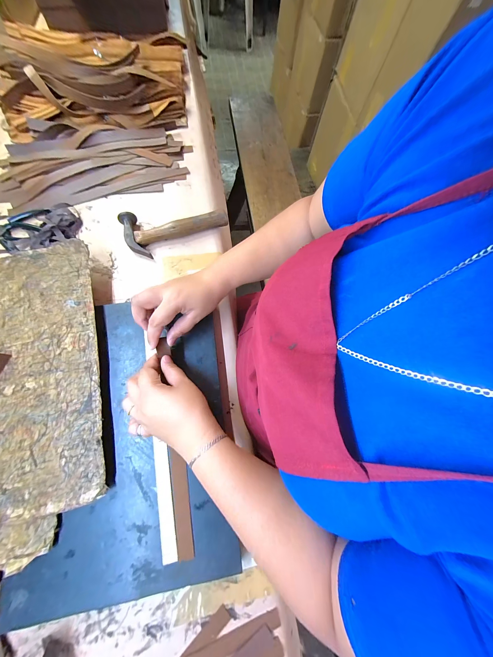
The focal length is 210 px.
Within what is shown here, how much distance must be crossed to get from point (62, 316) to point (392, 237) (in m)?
0.442

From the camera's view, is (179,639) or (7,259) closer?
(179,639)

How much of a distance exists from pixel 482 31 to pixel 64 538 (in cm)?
61.6

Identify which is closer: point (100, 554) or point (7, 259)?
point (100, 554)

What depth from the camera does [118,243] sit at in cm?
41.8

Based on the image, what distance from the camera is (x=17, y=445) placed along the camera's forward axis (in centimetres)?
29.4

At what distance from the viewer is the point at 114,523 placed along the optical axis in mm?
288

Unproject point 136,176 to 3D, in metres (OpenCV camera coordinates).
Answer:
(-0.234, -0.323, 0.456)

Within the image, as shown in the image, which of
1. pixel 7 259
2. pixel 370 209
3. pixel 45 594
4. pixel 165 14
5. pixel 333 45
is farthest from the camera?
pixel 333 45

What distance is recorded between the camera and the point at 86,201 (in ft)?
1.436

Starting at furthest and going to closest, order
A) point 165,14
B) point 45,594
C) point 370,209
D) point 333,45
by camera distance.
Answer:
point 333,45, point 165,14, point 45,594, point 370,209

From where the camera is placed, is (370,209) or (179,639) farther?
(179,639)

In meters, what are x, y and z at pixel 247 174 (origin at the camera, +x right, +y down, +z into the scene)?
(0.004, -0.546, 0.760)

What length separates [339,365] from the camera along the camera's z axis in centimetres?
18.1

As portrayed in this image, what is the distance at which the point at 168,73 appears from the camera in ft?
1.671

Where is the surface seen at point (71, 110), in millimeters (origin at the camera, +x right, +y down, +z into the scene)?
(-377, -470, 461)

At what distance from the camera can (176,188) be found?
1.536 ft

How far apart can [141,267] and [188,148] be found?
31.6 centimetres

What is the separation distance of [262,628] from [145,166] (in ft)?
2.646

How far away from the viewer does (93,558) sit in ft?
0.909

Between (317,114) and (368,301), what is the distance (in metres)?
1.870

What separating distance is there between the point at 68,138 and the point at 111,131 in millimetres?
90

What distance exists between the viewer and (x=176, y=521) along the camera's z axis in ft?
0.955
